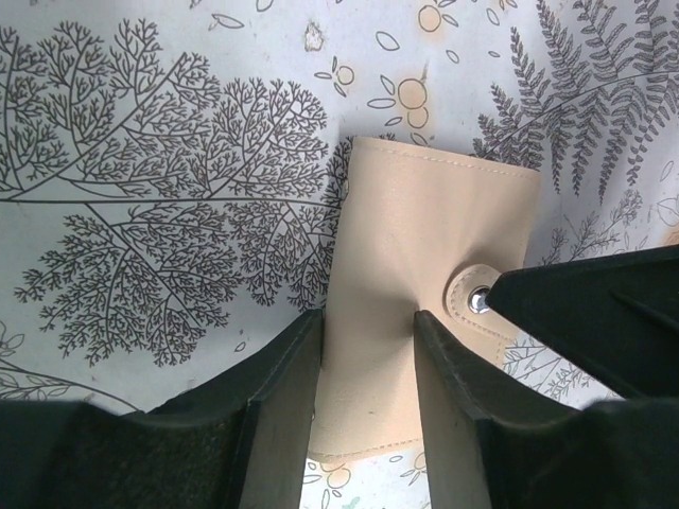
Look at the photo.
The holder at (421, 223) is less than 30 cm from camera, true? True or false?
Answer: true
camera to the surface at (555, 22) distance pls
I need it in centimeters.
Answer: 16.6 cm
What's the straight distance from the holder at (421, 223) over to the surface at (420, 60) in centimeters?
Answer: 5.4 cm
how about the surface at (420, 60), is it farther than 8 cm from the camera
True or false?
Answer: true
